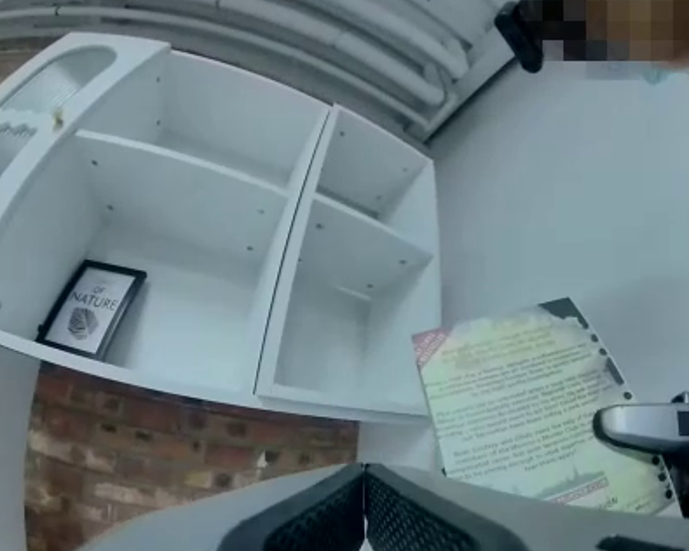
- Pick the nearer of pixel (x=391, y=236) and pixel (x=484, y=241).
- Between pixel (x=391, y=236) and pixel (x=484, y=241), the one more in the foreground is pixel (x=391, y=236).
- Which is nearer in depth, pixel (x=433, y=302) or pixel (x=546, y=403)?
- Measured from the camera, the closer of pixel (x=433, y=302) and pixel (x=546, y=403) is pixel (x=546, y=403).
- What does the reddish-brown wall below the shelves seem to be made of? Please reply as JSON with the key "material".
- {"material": "brick"}
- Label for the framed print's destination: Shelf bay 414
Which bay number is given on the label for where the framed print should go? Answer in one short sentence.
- The framed print should go to shelf bay 414.
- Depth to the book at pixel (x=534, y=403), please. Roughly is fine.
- Seen from the camera, the book at pixel (x=534, y=403) lies at a depth of 153 millimeters.
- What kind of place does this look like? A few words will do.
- Indoors, by white wall shelving
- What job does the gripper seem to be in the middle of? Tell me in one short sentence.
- It seems to be putting items on, or taking them off, a white shelf unit.
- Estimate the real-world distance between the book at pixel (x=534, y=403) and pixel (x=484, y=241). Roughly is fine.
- In the real scene, the book at pixel (x=534, y=403) and pixel (x=484, y=241) are separated by 813 millimeters, point to point.
